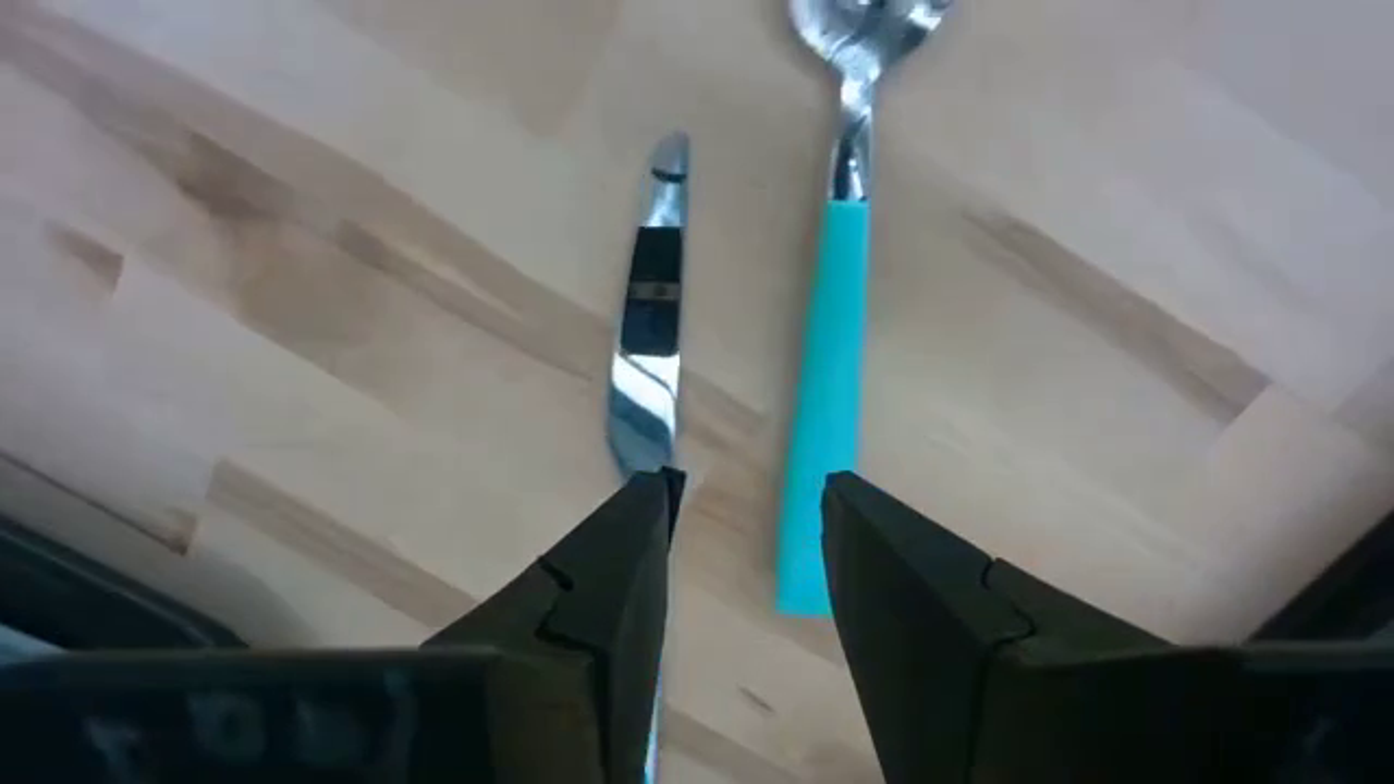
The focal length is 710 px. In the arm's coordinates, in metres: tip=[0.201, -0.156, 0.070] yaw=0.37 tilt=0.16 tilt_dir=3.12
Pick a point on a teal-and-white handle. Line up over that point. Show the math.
Teal-and-white handle: pixel (835, 338)
Where the gripper would land: (780, 370)
Error right in the picture ≈ 0.013 m
Error up in the picture ≈ 0.011 m
Picture right, in the arm's axes = (cos(yaw), sin(yaw)) = (cos(0.37), sin(0.37)) = (0.932, 0.362)
Picture up, in the arm's axes = (-sin(yaw), cos(yaw)) = (-0.362, 0.932)
Move = error right * picture right + error up * picture up = 0.013 * (0.932, 0.362) + 0.011 * (-0.362, 0.932) = (0.008, 0.015) m
Goal = tip + move = (0.201, -0.156) + (0.008, 0.015) = (0.209, -0.141) m
Distance to move = sqrt(0.008^2 + 0.015^2) = 0.017 m
Lined up to begin with (within 0.02 m)? 0.017 < 0.02, so yes
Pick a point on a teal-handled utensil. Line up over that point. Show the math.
Teal-handled utensil: pixel (859, 33)
Where the gripper would land: (780, 370)
Error right in the picture ≈ 0.014 m
Error up in the picture ≈ 0.080 m
Picture right, in the arm's axes = (cos(yaw), sin(yaw)) = (cos(0.37), sin(0.37)) = (0.932, 0.362)
Picture up, in the arm's axes = (-sin(yaw), cos(yaw)) = (-0.362, 0.932)
Move = error right * picture right + error up * picture up = 0.014 * (0.932, 0.362) + 0.080 * (-0.362, 0.932) = (-0.016, 0.080) m
Goal = tip + move = (0.201, -0.156) + (-0.016, 0.080) = (0.185, -0.076) m
Distance to move = sqrt((-0.016)^2 + 0.080^2) = 0.082 m
Lined up to begin with (within 0.02 m)? 0.082 >= 0.02, so no
